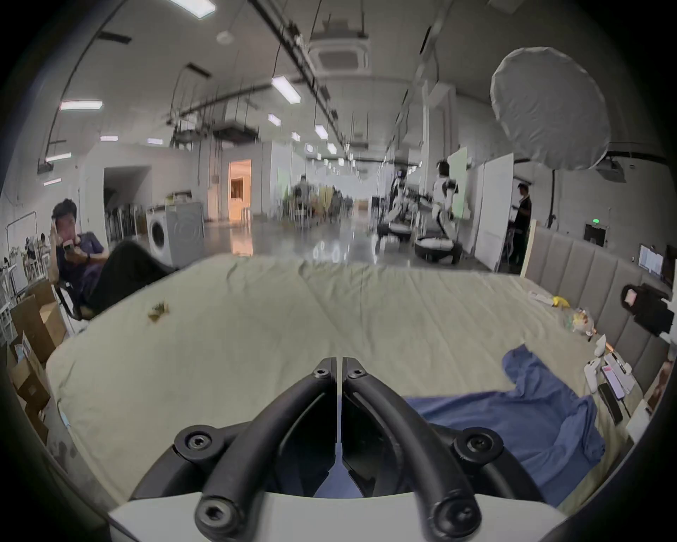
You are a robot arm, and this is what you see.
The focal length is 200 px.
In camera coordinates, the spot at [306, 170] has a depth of 6.89 meters.
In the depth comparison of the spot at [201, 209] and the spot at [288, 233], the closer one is the spot at [201, 209].
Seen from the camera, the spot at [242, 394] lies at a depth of 0.29 meters.
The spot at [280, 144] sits 6.29 meters from the camera.
